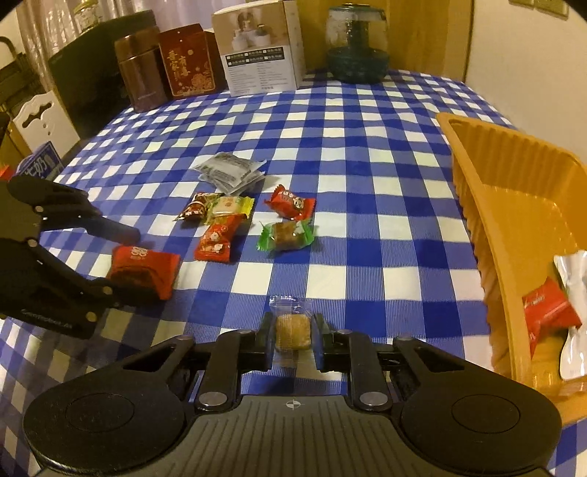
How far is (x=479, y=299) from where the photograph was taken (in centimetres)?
17.0

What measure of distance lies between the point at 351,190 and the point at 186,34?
476mm

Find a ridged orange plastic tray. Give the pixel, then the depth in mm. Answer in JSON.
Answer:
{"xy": [513, 206], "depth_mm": 223}

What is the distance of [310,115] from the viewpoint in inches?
14.76

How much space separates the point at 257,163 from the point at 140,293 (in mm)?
167

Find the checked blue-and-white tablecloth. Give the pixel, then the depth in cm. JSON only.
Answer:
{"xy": [367, 191], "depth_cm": 25.5}

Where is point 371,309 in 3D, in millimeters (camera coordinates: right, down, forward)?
(54, 38, 179)

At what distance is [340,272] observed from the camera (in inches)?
7.91

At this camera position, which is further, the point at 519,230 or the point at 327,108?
the point at 327,108

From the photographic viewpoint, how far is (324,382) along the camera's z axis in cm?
15.3

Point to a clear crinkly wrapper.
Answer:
(291, 327)

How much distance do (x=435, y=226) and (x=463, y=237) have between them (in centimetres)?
2.8

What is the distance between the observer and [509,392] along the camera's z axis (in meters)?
0.047

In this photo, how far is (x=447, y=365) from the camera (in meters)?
0.069

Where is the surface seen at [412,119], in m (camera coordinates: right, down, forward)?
(0.180, -0.200, 0.346)

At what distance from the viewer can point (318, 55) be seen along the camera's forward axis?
501mm

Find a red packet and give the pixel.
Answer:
(548, 306)

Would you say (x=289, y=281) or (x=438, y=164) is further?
(x=438, y=164)

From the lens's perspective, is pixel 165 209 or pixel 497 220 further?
pixel 165 209

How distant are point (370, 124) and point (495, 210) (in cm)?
20.5

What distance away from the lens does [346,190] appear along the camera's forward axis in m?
0.258
